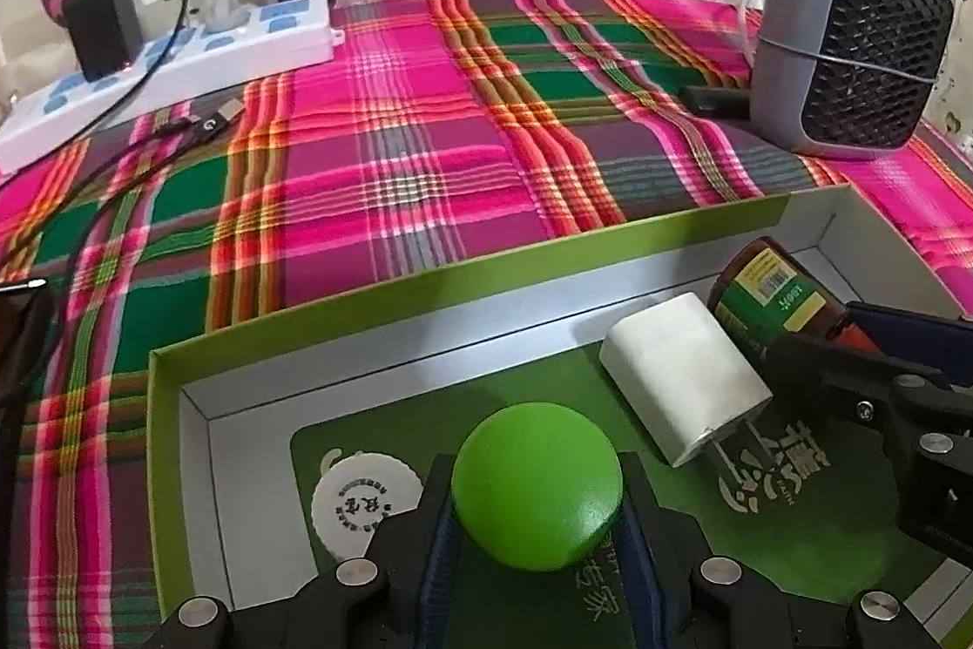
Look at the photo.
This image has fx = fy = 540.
To carry the round green cap at (535, 479) over to the white power strip, should the arm head toward the right side of the frame? no
Scanning the photo from top to bottom, which of the white power strip or the round green cap at (535, 479) would you reach first? the white power strip
Trimming the image upward from its lower edge, which of the white power strip or the round green cap at (535, 479) is the first to be trimmed off? the round green cap
If you sort the round green cap at (535, 479) and the white power strip by x ascending, which is at index 0, the round green cap at (535, 479) or the white power strip? the white power strip
